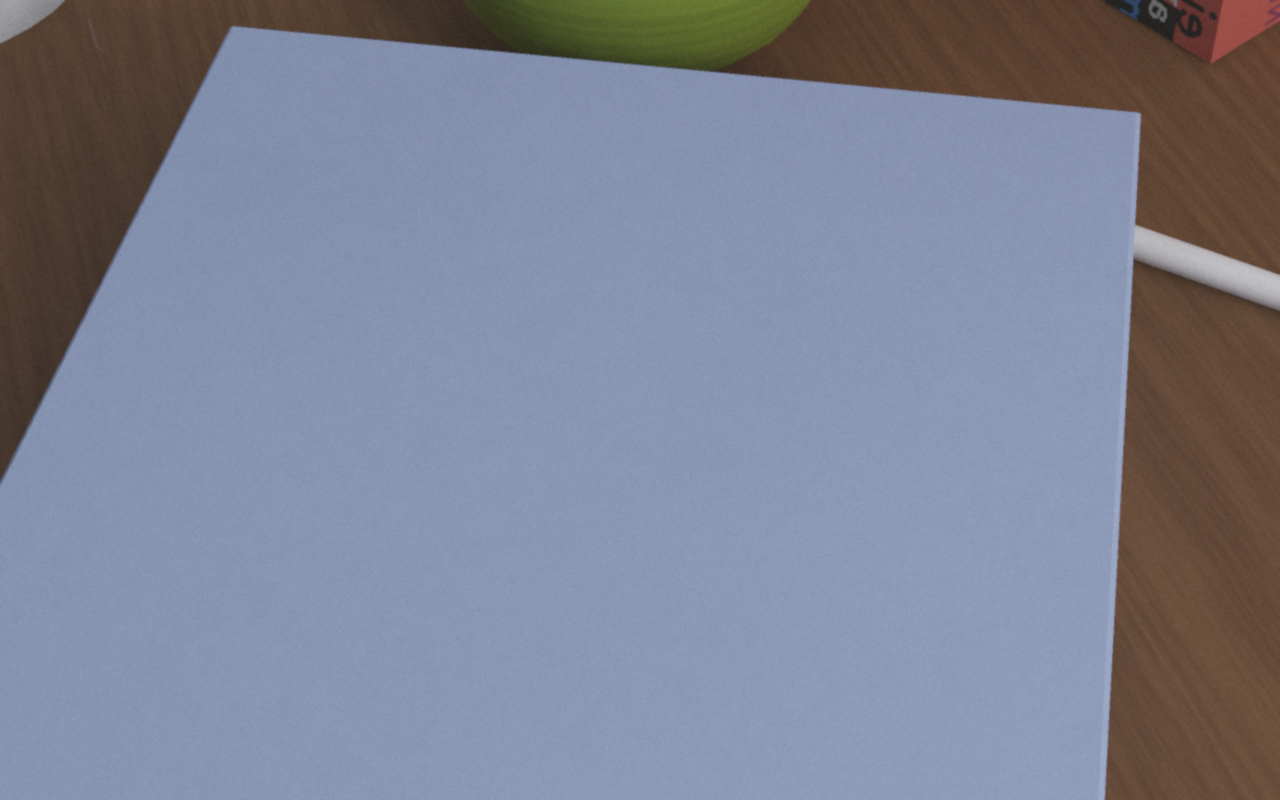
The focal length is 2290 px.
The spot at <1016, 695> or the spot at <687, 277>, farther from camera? The spot at <687, 277>
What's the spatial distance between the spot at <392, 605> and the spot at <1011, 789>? 0.079 meters
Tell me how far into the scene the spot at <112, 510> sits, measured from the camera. 0.297 meters
